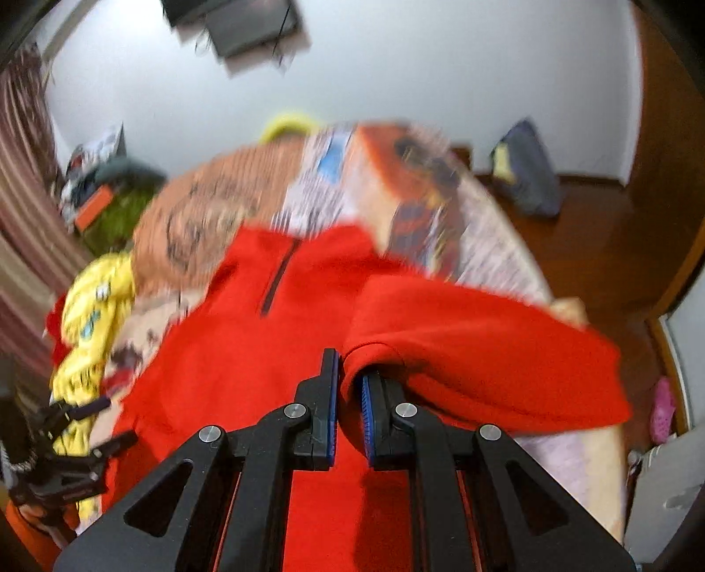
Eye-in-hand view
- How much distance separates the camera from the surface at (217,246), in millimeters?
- It's 516 mm away.
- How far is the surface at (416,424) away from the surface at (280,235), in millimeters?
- Straight line: 365 mm.
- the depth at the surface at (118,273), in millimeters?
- The depth is 479 mm.
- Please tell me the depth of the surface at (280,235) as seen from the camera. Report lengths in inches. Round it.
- The depth is 15 in.
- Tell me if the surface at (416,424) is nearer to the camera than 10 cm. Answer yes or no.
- yes
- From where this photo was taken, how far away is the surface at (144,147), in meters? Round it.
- The surface at (144,147) sits about 1.14 m away.
